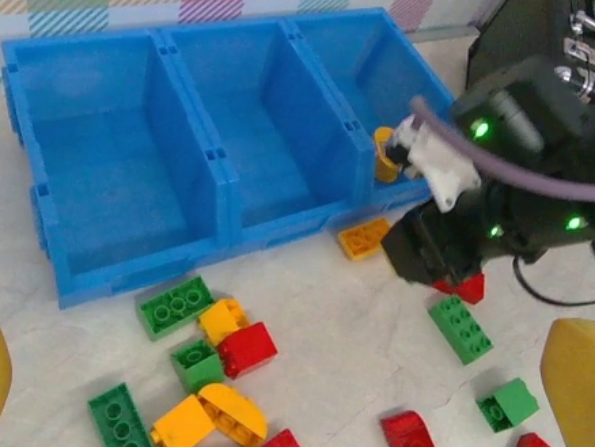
Q1. Suppose I mirror this picture across its vertical axis. Would the small green lego located at x=450, y=315 then appear on the left or right? Return JSON.
A1. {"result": "left"}

Q2. Which of the image's two halves, right or left, should you print if you want the part of the black case located at x=550, y=18 out of the print? Return JSON.
A2. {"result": "left"}

